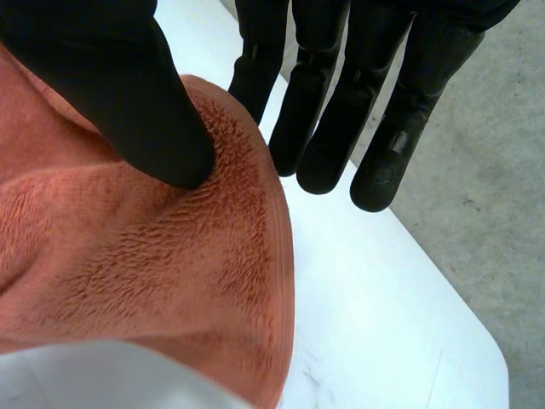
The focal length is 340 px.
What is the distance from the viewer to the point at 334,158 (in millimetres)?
125

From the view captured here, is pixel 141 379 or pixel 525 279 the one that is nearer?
pixel 141 379

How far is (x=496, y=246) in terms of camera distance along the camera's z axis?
20.39 inches

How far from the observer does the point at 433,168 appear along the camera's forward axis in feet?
1.783

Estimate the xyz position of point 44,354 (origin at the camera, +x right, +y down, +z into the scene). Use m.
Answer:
(-0.119, 0.081, 0.176)

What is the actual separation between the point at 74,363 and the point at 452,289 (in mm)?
564

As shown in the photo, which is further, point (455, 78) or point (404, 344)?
point (455, 78)

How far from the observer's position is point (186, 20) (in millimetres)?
525

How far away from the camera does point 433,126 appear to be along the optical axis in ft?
1.733

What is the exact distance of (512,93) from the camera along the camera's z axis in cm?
46.3

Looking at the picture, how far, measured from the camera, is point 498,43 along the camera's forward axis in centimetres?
45.9

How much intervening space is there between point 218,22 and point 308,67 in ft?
1.841

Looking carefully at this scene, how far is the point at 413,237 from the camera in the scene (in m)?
0.586

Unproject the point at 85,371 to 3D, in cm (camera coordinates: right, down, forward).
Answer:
(-10.1, 9.3, 18.2)

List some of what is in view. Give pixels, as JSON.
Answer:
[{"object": "towel", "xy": [153, 273]}]

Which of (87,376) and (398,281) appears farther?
(398,281)

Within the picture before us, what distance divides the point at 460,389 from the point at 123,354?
390mm

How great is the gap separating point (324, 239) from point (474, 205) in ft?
0.942
